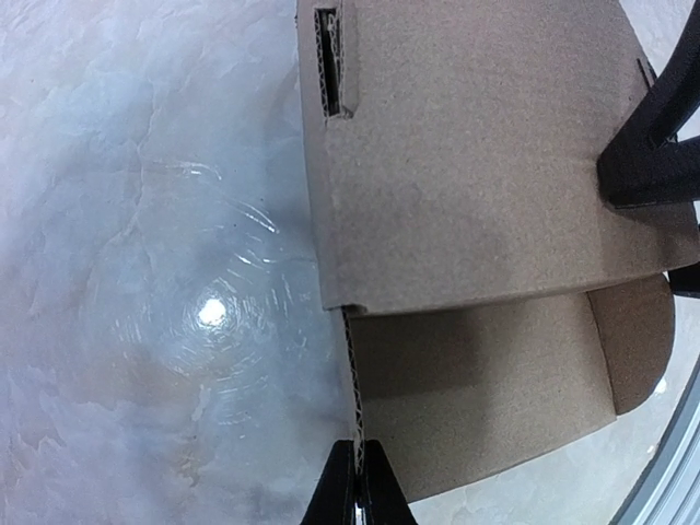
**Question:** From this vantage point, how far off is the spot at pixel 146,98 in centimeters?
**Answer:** About 13.0 cm

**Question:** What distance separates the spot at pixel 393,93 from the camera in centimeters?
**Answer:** About 7.2 cm

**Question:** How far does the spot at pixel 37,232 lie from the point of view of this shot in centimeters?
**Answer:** About 11.8 cm

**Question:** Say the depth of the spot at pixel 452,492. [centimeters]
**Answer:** About 12.6 cm

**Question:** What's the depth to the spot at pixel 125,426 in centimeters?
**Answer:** About 11.5 cm

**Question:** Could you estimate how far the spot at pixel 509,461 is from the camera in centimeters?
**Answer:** About 11.9 cm

